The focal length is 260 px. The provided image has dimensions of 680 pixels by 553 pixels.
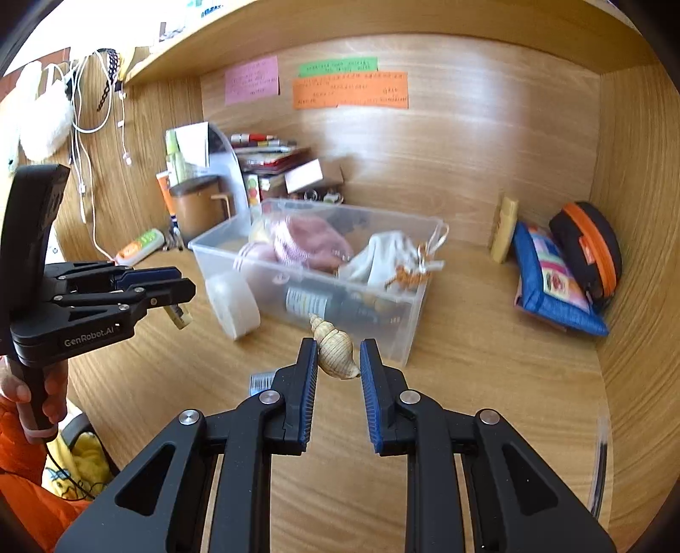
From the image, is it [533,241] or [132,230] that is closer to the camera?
[533,241]

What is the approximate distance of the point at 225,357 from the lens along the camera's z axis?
0.759ft

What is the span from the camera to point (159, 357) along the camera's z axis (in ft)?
0.736

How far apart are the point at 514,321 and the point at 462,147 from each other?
261 mm

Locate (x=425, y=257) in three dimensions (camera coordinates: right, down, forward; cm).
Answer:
(7.6, -2.2, 21.2)

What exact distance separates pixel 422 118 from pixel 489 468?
422 mm

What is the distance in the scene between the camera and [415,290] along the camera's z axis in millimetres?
186

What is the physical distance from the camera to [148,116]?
0.354 metres

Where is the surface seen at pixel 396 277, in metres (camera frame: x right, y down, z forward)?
(0.052, -0.004, 0.218)

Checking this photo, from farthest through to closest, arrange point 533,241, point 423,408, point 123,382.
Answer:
point 533,241, point 123,382, point 423,408

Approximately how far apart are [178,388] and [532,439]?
31.0cm

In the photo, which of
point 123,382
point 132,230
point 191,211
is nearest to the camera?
point 123,382

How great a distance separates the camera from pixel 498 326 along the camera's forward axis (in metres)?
0.247

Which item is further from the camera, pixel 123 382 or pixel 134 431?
pixel 123 382

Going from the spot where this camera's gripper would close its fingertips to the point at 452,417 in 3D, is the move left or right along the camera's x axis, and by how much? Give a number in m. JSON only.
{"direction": "right", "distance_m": 0.035}

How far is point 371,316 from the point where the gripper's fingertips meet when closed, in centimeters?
8.0

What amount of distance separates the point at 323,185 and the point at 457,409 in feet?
1.233

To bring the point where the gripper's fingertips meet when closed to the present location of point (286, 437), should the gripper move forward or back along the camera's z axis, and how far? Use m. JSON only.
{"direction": "back", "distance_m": 0.068}

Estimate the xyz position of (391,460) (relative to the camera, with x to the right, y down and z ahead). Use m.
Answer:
(0.039, 0.124, 0.150)

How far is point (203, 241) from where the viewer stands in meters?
0.286

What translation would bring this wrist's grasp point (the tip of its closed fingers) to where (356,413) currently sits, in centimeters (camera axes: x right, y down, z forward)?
(1.5, 6.4, 5.5)

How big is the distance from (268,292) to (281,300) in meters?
0.015

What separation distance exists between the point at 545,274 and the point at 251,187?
1.423 ft

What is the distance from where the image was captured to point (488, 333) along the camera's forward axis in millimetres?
241

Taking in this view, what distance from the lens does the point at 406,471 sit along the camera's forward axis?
14.1cm

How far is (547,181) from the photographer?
0.281 m

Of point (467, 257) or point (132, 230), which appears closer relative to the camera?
point (467, 257)
